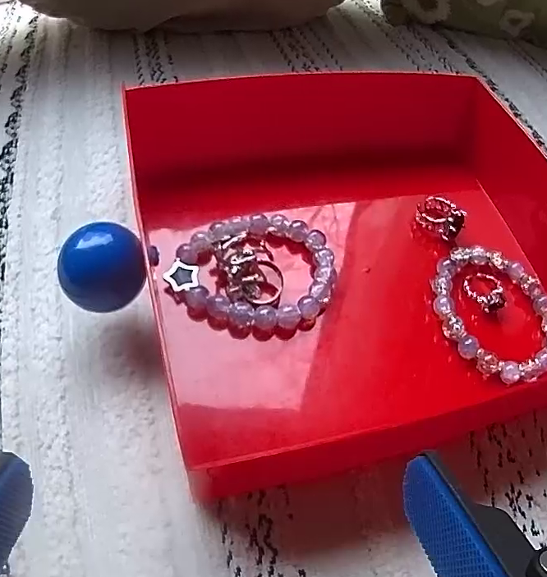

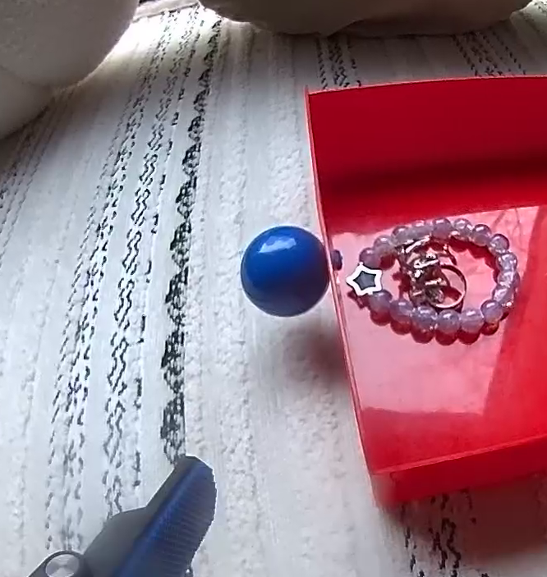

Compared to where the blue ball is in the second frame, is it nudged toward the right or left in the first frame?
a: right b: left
b
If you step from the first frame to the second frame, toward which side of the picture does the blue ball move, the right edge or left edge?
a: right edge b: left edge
a
